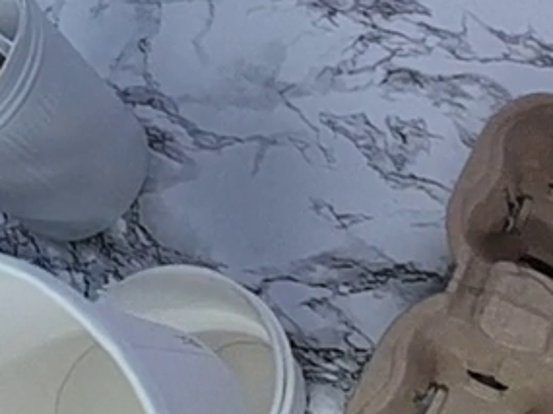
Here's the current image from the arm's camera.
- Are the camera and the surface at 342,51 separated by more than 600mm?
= no
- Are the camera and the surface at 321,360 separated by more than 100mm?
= yes
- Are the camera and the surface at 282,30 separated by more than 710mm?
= no
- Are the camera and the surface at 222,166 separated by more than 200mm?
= yes
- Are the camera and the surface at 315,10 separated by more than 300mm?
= yes
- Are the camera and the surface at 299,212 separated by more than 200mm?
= yes
